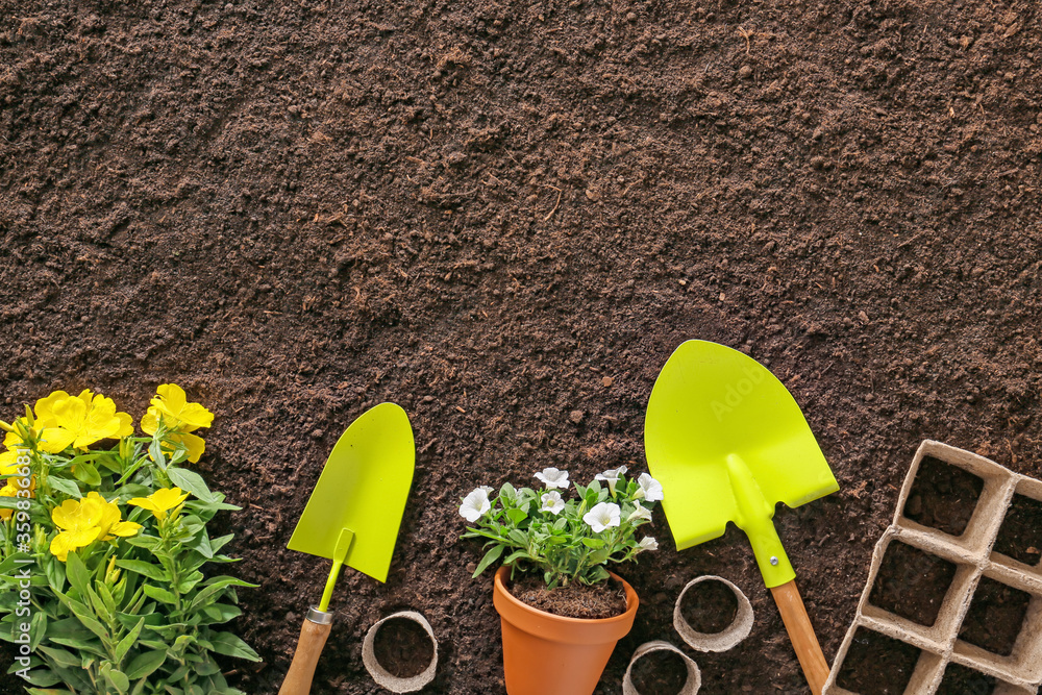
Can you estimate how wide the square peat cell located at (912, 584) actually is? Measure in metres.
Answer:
0.042 metres, roughly.
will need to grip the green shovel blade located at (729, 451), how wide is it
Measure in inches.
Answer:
The green shovel blade located at (729, 451): about 3.7 inches.
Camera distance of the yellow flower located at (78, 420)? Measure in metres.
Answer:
It's about 0.430 metres away.
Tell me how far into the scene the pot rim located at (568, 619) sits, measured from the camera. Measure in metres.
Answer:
The camera is 0.402 metres from the pot rim located at (568, 619).
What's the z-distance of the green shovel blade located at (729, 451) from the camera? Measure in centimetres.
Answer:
It's 45.7 centimetres away.
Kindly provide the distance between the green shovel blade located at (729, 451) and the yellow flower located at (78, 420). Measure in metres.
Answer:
Around 0.374 metres.
